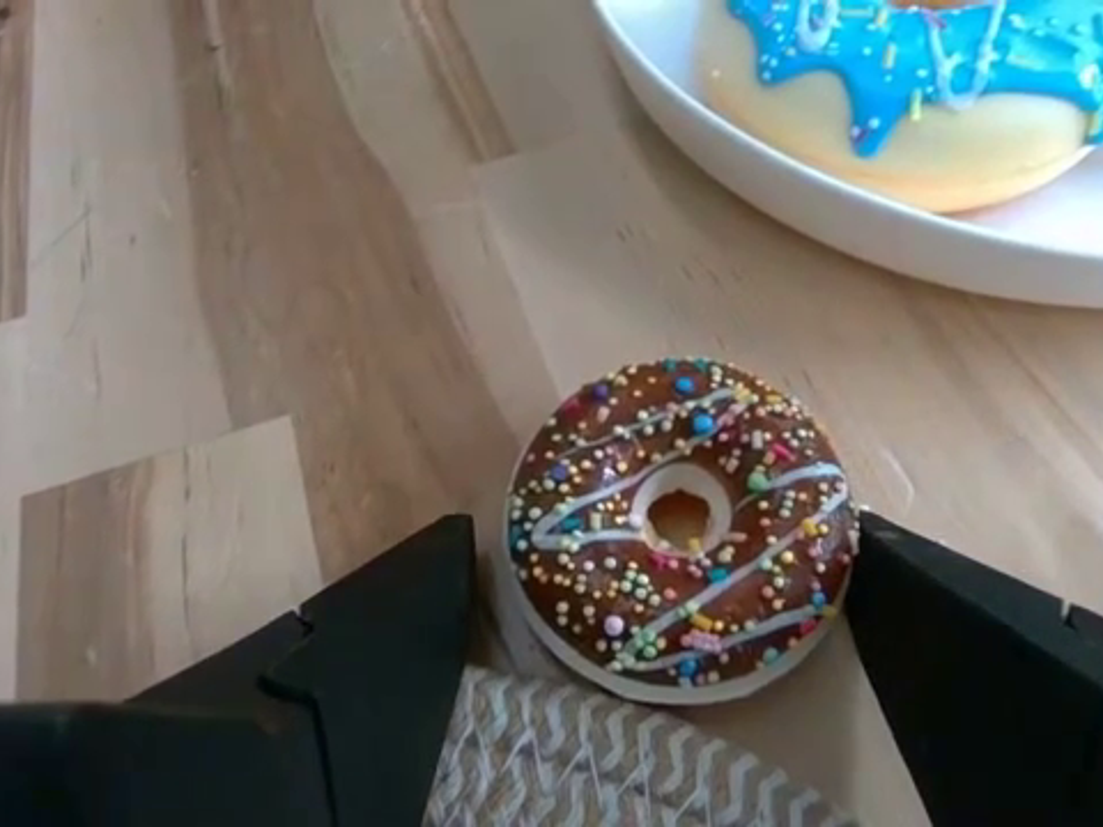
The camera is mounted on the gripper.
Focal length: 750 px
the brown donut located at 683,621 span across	5 centimeters
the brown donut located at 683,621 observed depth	9 centimeters
